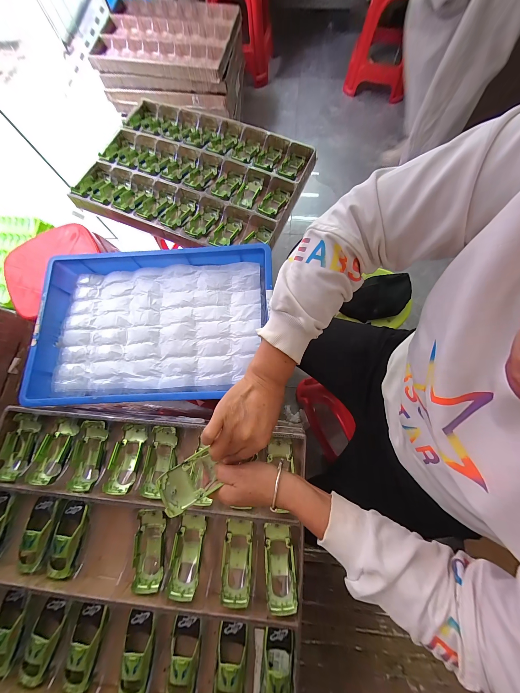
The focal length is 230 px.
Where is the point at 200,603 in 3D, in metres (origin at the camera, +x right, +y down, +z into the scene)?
(-0.104, 0.448, 0.399)

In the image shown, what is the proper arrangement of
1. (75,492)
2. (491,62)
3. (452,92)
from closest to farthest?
(75,492)
(491,62)
(452,92)

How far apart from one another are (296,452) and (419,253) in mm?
405

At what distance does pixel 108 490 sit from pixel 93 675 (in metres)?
0.302

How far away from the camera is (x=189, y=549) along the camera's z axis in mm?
444

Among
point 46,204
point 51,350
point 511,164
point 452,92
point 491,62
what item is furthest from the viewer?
point 46,204

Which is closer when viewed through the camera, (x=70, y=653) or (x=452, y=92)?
(x=70, y=653)

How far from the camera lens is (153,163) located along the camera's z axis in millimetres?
768

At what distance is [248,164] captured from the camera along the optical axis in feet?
2.375

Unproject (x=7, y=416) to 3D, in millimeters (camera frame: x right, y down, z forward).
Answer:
(-550, 152, 498)

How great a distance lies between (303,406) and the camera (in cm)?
92.3

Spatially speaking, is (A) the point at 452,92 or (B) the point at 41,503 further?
(A) the point at 452,92

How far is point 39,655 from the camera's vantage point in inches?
15.49

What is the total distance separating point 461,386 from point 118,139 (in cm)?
117.6

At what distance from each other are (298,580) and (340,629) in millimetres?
354

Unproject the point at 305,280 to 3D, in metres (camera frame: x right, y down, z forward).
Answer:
(0.054, -0.078, 0.270)

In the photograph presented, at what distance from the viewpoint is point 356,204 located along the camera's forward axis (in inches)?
9.39

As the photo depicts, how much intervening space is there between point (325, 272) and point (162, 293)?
1.512 feet

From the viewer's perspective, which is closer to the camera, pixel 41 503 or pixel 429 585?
pixel 429 585

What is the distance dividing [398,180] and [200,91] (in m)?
1.674

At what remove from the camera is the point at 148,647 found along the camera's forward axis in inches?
15.43

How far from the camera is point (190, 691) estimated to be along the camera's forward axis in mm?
380

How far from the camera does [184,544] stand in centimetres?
44.6
